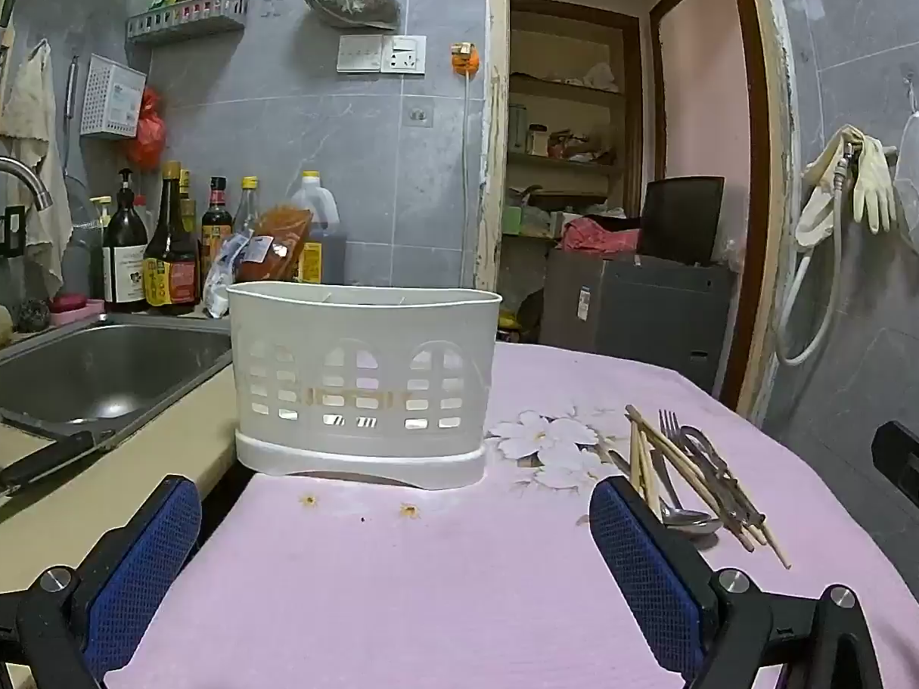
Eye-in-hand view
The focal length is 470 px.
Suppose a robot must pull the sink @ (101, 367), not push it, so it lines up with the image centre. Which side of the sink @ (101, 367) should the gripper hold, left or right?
right
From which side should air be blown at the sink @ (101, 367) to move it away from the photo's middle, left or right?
right
